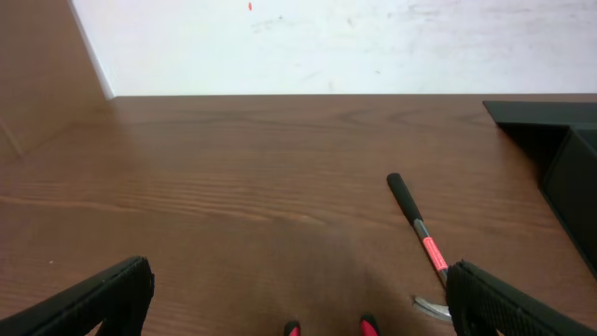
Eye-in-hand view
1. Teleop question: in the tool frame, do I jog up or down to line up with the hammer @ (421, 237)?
down
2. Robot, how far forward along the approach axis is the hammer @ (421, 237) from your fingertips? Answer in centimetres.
about 16.7 centimetres
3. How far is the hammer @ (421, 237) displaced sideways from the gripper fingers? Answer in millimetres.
119 millimetres to the right
